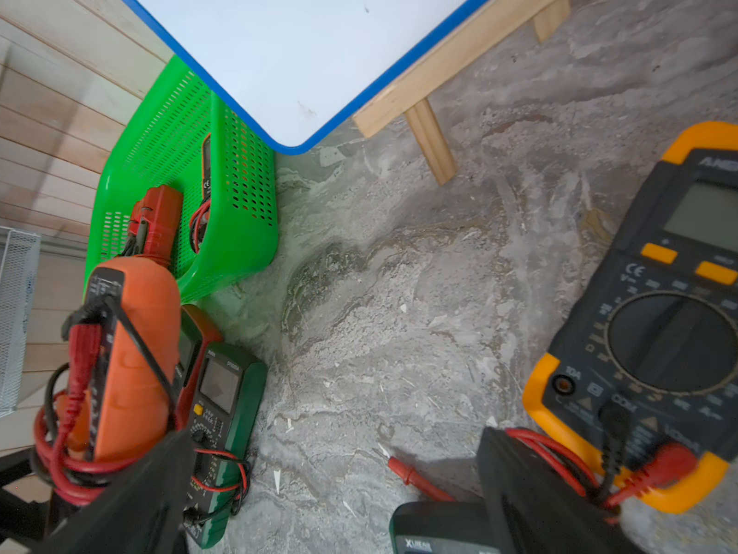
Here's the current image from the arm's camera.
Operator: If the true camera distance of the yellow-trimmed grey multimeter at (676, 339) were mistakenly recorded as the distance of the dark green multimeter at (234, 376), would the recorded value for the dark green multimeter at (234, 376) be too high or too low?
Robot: Too low
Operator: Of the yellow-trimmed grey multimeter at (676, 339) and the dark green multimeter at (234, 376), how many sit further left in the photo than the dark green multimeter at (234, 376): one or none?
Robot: None
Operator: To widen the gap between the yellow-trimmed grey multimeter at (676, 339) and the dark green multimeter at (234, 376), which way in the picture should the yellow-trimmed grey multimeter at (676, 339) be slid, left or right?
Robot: Right
